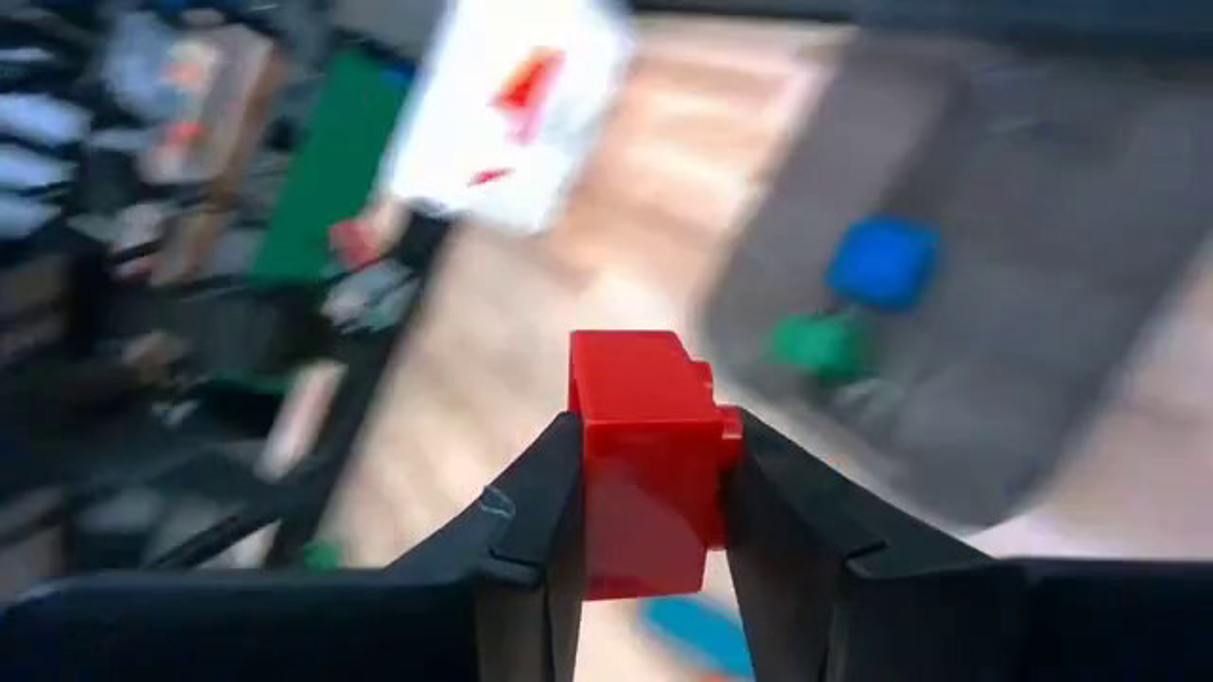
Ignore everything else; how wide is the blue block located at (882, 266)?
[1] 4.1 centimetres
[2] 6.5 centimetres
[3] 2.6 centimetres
[1] 4.1 centimetres
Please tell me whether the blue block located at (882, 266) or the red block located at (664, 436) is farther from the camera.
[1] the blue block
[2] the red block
[1] the blue block
